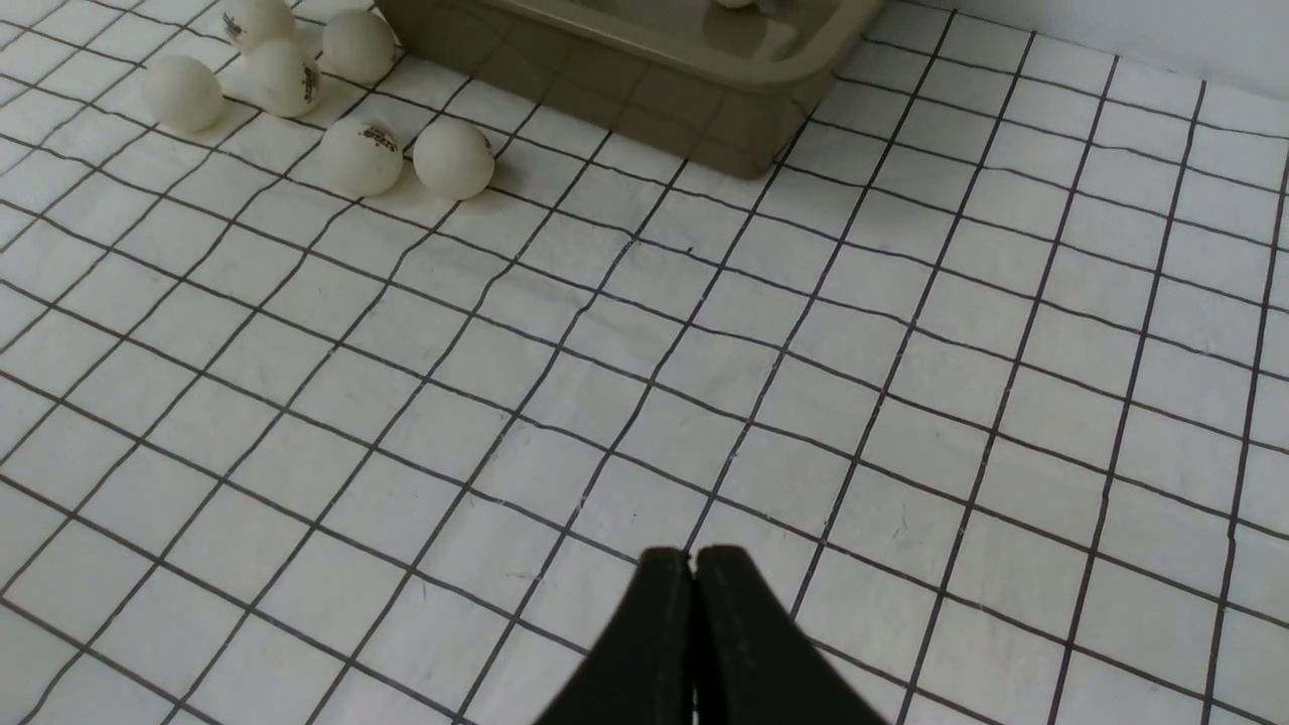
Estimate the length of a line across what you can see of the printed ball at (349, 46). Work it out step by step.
True size ≈ 4.0 cm
Opposite edges: (323, 46), (395, 46)
Size in pixels = 395 − 323 = 72 px
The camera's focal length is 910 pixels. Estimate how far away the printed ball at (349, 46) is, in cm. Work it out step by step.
Depth = focal length × true size ÷ size in pixels = 910 × 4.0 ÷ 72 = 50.6 cm
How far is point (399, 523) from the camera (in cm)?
38.4
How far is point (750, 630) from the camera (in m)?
0.092
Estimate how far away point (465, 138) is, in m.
0.470
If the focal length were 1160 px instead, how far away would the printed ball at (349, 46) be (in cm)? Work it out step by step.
Depth = focal length × true size ÷ size in pixels = 1160 × 4.0 ÷ 72 = 64.4 cm
